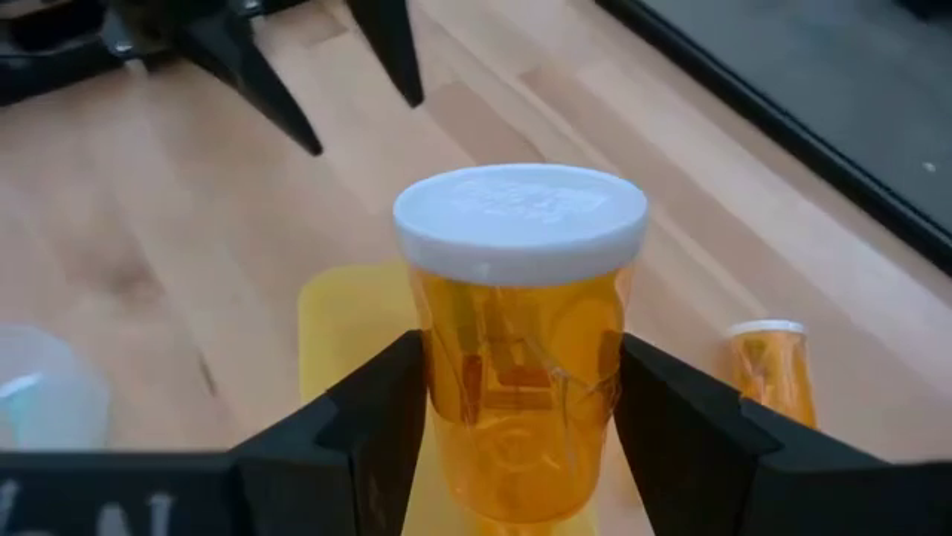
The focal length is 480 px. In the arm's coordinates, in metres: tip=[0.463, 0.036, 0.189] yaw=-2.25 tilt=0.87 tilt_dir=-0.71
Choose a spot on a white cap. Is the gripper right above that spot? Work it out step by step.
White cap: at (519, 209)
Spot straight below the gripper: (521, 349)
Offset right in the picture: about -0.003 m
Offset up in the picture: about 0.017 m
Picture right, in the arm's axes = (cos(yaw), sin(yaw)) = (cos(-2.25), sin(-2.25)) = (-0.628, -0.778)
Picture up, in the arm's axes = (-sin(yaw), cos(yaw)) = (0.778, -0.628)
Move = offset right * picture right + offset up * picture up = -0.003 * (-0.628, -0.778) + 0.017 * (0.778, -0.628) = (0.015, -0.008) m
Target = tip + move = (0.463, 0.036) + (0.015, -0.008) = (0.478, 0.028) m
Distance to move = sqrt(0.015^2 + (-0.008)^2) = 0.017 m
Lined up (within 0.02 m)? 0.017 < 0.02, so yes
